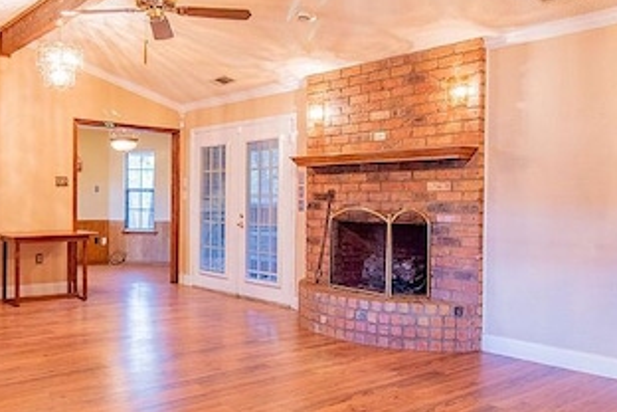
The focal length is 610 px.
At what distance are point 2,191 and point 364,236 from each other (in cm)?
402

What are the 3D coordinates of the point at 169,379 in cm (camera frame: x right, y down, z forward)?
(-91, 112, 379)

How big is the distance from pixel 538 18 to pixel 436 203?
1530mm

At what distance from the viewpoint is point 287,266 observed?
6778 millimetres

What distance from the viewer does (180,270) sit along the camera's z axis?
810 centimetres

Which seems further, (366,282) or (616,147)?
(366,282)

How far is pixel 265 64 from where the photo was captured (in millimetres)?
6261

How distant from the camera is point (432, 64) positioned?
534cm

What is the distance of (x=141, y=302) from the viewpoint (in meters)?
6.53

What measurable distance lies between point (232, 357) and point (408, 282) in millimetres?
1813

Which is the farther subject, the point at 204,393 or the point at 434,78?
the point at 434,78

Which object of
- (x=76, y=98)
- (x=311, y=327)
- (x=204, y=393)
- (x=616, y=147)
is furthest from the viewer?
(x=76, y=98)

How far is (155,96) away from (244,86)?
143 cm

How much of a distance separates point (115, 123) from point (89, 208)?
3.60 metres

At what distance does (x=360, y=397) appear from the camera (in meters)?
3.69

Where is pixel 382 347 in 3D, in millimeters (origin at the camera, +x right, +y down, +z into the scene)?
(552, 1125, 4965)

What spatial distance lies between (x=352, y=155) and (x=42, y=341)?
10.1 feet

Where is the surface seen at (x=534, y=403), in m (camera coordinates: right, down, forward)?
(1.28, 1.16, 3.83)

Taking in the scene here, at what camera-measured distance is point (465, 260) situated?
16.9 feet

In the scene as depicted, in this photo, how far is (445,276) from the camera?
522 centimetres

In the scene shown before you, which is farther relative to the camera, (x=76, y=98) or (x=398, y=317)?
(x=76, y=98)

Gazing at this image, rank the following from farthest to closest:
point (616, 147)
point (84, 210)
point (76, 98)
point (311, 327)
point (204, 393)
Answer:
point (84, 210) → point (76, 98) → point (311, 327) → point (616, 147) → point (204, 393)

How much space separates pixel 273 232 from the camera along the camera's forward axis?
6.96m
